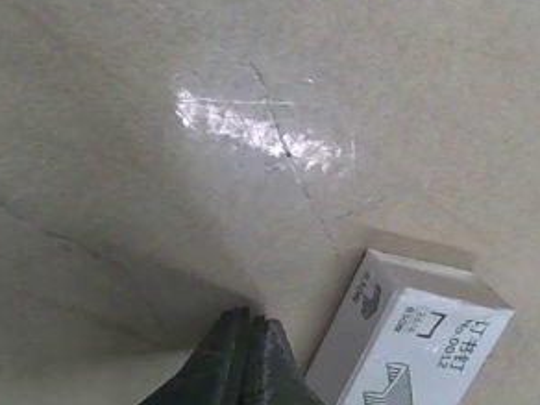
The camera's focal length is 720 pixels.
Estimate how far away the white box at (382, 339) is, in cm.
16.2
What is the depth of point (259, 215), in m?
0.139
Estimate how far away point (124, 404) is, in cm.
15.1
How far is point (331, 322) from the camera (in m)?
0.159
